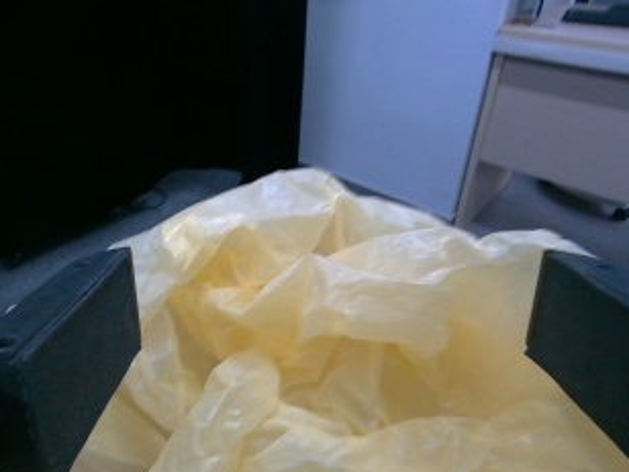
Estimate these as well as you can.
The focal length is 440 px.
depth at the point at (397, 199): 179 centimetres.
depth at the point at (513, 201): 192 centimetres.
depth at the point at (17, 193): 121 centimetres.
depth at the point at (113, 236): 148 centimetres.
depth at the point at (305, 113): 188 centimetres.
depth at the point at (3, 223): 121 centimetres.
